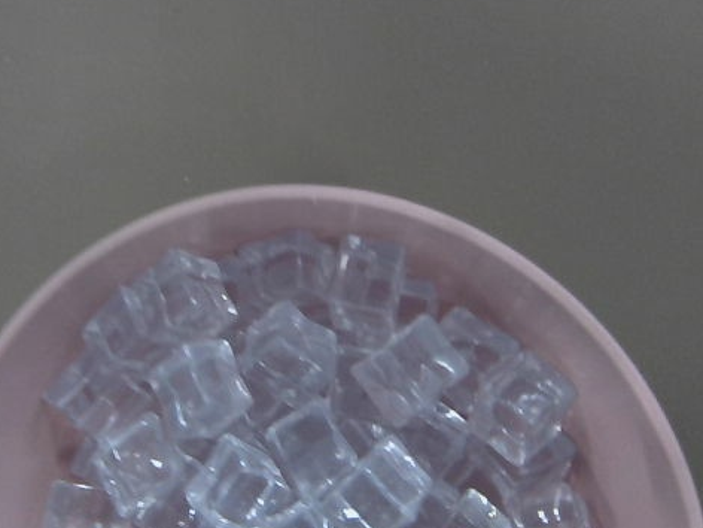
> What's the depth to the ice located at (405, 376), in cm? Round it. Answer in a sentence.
The camera is separated from the ice located at (405, 376) by 21 centimeters.
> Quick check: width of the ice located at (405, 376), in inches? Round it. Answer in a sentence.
The real-world width of the ice located at (405, 376) is close to 1 inch.
